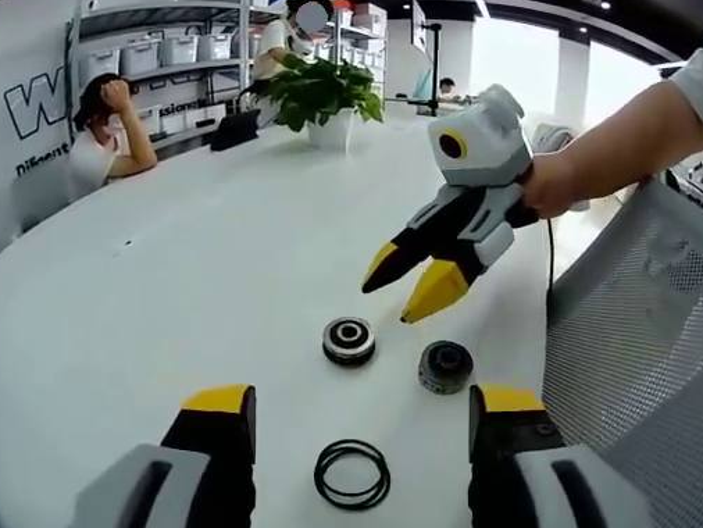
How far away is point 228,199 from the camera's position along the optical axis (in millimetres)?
530

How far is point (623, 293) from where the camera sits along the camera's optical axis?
190 millimetres

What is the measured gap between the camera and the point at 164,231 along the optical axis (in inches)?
16.92

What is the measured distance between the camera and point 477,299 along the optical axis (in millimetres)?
290

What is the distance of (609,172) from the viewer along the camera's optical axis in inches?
7.85

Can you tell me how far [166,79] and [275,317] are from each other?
2796mm

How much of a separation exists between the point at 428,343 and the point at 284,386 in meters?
0.13

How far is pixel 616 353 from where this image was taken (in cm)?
16.7

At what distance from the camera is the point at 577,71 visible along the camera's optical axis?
3094 mm

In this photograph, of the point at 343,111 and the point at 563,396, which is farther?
the point at 343,111

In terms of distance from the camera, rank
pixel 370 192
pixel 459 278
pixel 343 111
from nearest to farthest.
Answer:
1. pixel 459 278
2. pixel 370 192
3. pixel 343 111

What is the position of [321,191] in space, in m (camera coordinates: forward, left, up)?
(0.544, 0.058, 0.137)

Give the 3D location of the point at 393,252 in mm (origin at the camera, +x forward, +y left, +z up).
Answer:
(243, -35, 10)

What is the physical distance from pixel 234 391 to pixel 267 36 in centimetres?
160.6

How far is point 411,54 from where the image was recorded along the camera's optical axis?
4246 mm

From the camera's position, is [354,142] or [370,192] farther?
[354,142]

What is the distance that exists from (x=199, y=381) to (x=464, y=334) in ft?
0.78

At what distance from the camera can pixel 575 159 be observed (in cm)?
21.3

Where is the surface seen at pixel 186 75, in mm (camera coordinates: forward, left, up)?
(2012, 1577, 1713)

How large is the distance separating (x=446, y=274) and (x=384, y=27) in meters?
5.05

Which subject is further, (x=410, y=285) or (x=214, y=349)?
(x=410, y=285)

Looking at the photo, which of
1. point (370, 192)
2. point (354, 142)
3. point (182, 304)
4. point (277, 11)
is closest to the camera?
point (182, 304)

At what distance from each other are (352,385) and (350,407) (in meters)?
0.02
